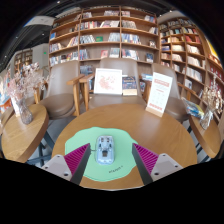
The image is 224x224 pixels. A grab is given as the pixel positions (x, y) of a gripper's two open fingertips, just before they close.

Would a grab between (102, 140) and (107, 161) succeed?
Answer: No

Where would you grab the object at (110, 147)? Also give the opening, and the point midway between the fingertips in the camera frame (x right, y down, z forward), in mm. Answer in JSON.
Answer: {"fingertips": [[92, 150], [117, 149]], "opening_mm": 83, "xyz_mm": [-24, 124, 263]}

